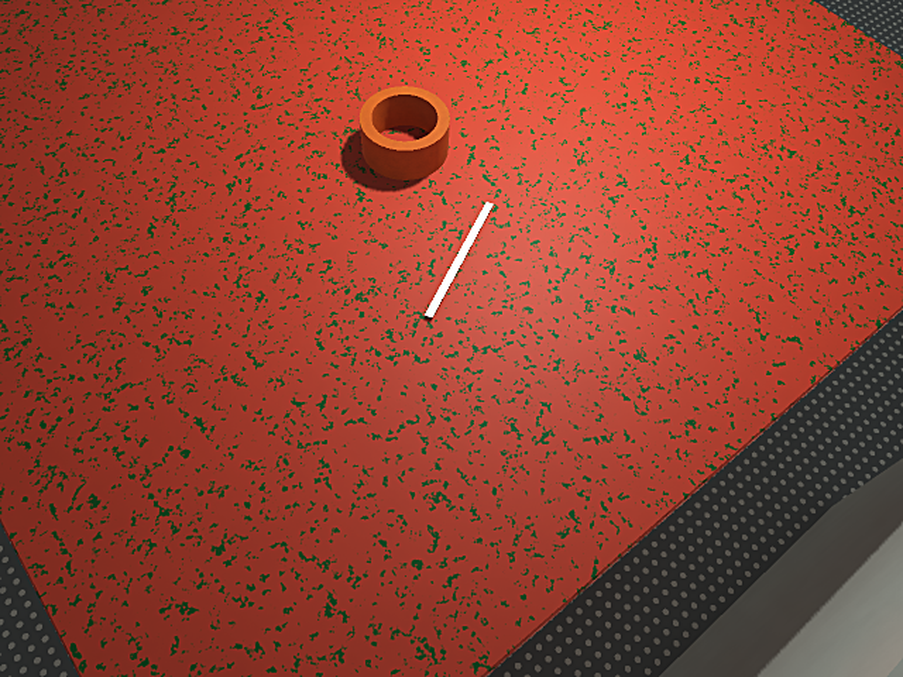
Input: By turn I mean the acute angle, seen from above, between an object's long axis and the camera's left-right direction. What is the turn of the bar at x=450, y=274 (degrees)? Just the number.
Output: 66
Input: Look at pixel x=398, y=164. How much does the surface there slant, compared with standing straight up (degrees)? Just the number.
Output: 0
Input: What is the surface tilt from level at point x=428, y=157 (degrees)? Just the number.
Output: 90
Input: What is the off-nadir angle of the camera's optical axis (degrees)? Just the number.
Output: 31
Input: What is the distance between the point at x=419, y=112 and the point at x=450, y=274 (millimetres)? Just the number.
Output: 226
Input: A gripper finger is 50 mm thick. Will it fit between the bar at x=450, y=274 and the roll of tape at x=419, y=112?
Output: Yes.
